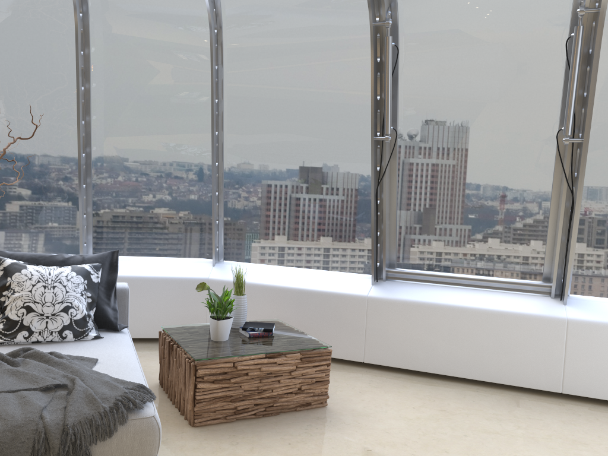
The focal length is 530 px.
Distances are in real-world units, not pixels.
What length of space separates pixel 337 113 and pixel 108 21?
83.8 inches

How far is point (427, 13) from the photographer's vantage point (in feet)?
13.4

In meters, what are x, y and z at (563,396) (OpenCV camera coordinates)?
(2.01, 1.31, 4.09)

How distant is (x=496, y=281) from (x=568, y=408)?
1.09m

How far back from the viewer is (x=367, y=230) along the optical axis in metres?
4.87

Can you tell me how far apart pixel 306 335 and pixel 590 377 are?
84.7 inches

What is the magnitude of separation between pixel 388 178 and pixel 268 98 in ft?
4.35

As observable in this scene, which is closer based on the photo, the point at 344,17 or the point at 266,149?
the point at 344,17

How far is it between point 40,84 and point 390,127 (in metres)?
3.08

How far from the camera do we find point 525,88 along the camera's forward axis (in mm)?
4067

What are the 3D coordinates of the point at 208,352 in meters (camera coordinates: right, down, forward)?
(-0.60, 0.78, 3.29)

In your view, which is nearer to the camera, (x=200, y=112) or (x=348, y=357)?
(x=348, y=357)

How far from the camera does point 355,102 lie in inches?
179

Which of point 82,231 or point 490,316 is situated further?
point 82,231

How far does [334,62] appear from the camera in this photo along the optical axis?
450cm

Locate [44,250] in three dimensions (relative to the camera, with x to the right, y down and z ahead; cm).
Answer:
(-254, 22, 516)

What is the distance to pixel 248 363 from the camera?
3.30 metres

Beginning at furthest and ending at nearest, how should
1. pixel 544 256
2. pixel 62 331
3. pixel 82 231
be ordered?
pixel 82 231
pixel 544 256
pixel 62 331

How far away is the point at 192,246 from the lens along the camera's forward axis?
17.8 ft

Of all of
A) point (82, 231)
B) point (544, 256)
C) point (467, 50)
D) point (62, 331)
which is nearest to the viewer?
point (62, 331)

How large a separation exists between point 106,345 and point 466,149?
10.2 feet

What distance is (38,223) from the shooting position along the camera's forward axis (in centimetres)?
506

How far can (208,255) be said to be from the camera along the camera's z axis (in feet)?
18.1
